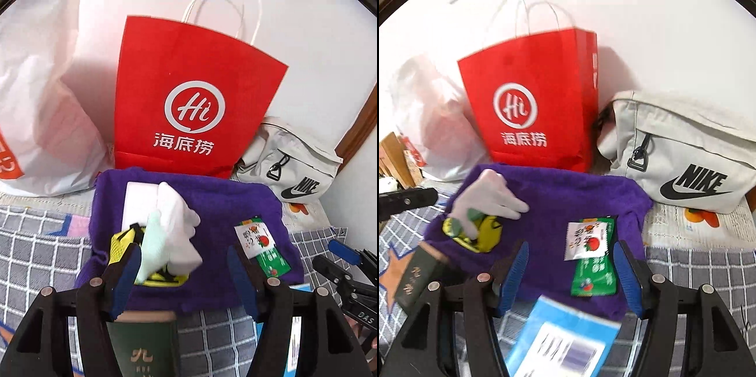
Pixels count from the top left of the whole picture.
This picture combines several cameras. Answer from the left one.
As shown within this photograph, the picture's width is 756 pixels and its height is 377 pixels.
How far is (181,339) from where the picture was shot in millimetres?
171

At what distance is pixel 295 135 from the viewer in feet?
1.00

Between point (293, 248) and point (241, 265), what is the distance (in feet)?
0.89

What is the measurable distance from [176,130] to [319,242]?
451mm

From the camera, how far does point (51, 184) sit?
8.32 inches

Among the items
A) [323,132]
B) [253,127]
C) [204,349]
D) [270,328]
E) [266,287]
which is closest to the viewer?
[270,328]

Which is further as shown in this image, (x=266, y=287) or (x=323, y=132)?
(x=323, y=132)

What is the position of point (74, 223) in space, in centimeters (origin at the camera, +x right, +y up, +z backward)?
(-17.6, -5.1, -23.0)

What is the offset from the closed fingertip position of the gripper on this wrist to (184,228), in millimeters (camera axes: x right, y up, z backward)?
(-1, -2, -77)

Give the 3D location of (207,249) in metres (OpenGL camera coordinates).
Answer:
(0.031, -0.096, -0.272)

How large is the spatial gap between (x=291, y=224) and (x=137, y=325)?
396 mm

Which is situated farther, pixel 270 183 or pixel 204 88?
pixel 270 183

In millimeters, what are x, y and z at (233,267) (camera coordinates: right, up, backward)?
(28, -48, -99)

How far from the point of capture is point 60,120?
0.16 meters

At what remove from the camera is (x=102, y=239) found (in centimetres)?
20.6

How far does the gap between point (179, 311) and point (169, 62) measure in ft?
0.99

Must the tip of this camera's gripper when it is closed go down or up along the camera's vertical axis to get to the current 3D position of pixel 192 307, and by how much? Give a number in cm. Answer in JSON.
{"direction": "down", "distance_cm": 9.9}

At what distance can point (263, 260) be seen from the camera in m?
0.28

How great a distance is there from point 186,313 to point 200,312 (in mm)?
20

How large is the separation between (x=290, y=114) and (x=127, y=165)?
1.387 ft

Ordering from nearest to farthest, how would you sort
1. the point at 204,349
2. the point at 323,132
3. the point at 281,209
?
the point at 204,349 < the point at 281,209 < the point at 323,132

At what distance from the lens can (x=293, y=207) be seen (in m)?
0.42

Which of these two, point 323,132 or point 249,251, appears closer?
point 249,251

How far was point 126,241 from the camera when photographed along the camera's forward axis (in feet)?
0.65

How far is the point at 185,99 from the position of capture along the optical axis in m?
0.22

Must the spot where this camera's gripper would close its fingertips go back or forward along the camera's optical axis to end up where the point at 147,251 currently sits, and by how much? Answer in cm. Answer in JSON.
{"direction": "forward", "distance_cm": 5.8}

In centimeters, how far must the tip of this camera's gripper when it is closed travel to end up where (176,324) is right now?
9.6
